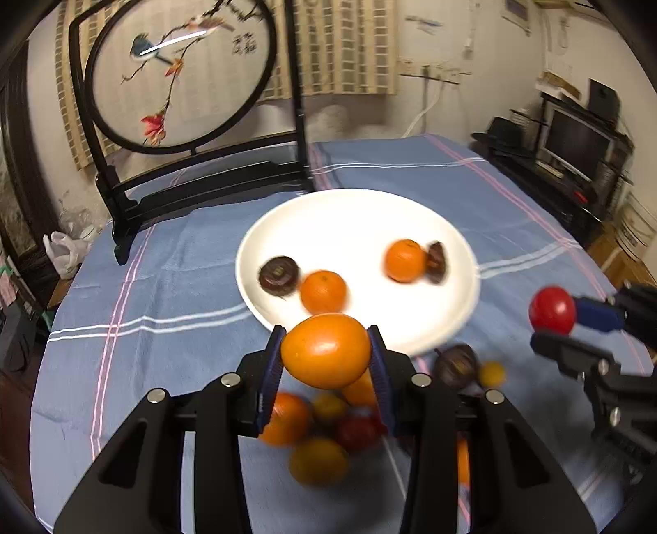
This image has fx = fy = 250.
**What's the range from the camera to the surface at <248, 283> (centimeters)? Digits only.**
23.4

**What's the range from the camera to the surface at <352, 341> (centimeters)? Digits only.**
9.7

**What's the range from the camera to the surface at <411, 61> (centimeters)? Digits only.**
77.8

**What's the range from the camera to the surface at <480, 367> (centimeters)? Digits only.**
17.5

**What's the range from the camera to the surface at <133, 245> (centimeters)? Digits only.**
34.1

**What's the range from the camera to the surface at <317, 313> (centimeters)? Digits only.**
22.0

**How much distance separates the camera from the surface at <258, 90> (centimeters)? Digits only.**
28.7

